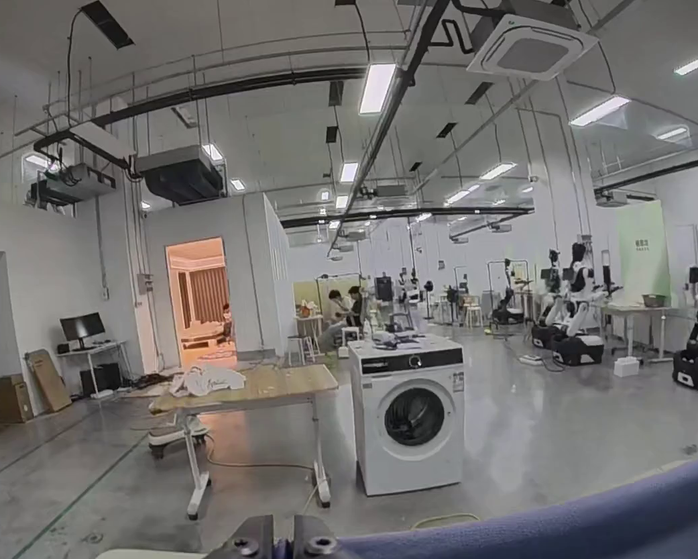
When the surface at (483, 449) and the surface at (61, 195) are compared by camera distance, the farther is the surface at (61, 195).
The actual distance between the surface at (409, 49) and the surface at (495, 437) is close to 13.2 ft.
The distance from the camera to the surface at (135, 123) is 17.9 ft.
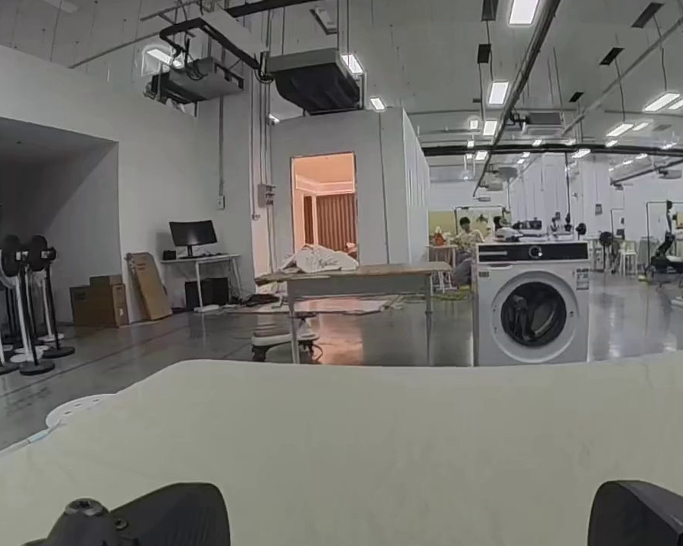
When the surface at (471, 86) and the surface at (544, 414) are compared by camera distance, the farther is the surface at (471, 86).
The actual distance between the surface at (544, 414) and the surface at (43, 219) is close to 21.9 ft.
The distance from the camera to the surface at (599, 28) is 22.3 ft.
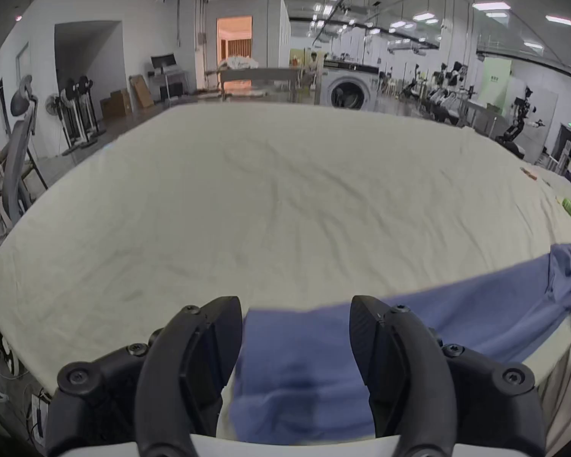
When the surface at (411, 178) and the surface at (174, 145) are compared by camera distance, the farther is the surface at (174, 145).
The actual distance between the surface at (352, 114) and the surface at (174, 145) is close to 2.4 ft.
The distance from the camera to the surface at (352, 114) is 2.7 ft.
